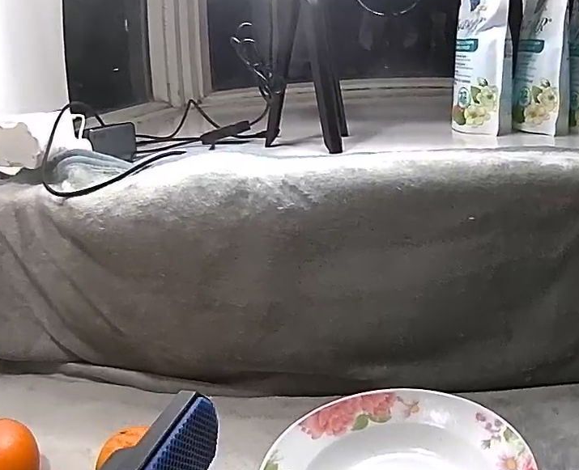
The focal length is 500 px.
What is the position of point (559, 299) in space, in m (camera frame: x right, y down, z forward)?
(0.206, 0.050, 0.342)

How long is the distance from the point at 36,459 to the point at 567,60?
61.9cm

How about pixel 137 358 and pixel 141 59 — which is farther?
pixel 141 59

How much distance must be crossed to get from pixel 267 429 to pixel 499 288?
8.47 inches

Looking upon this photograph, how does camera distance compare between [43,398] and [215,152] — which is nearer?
[215,152]

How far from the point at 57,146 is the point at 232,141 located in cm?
20.1

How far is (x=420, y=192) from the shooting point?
1.119 feet

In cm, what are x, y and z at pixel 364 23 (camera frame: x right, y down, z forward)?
(14.9, -48.4, 106.0)

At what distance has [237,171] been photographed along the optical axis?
38.2cm

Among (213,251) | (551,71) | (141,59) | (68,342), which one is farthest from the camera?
(141,59)

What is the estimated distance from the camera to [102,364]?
480 millimetres

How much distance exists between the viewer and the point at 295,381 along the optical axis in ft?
1.38

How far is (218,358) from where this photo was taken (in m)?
0.42

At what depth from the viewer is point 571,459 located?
0.29 m

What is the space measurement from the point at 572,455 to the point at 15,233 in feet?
1.73

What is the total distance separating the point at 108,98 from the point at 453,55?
2.534 feet

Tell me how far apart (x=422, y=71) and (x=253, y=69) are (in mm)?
722

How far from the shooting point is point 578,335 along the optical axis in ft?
1.13

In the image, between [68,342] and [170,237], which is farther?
[68,342]

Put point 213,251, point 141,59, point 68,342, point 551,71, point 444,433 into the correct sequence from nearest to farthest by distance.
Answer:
1. point 444,433
2. point 213,251
3. point 551,71
4. point 68,342
5. point 141,59

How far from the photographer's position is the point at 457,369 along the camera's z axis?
1.248ft

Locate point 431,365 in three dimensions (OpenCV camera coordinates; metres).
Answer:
(0.113, 0.107, 0.385)

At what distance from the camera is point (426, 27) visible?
1027 mm
